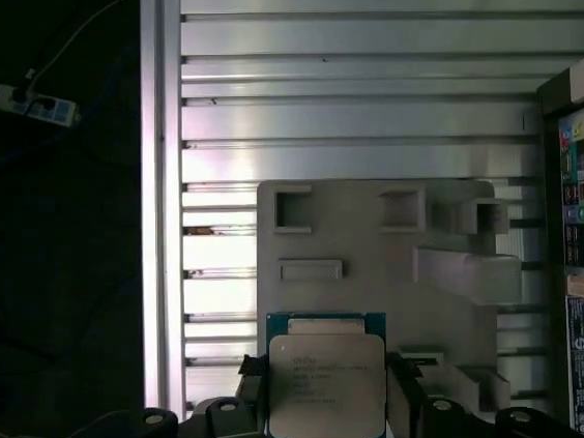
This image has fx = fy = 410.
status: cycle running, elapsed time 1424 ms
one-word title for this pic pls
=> Gripping
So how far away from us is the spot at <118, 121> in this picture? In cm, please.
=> About 120.2 cm.
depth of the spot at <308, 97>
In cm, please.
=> About 38.1 cm.
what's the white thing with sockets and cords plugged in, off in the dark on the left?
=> a power strip
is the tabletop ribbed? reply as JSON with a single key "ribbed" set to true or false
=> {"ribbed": true}
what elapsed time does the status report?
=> The elapsed time is 1424 ms.
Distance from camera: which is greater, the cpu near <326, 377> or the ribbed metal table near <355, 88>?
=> The ribbed metal table.
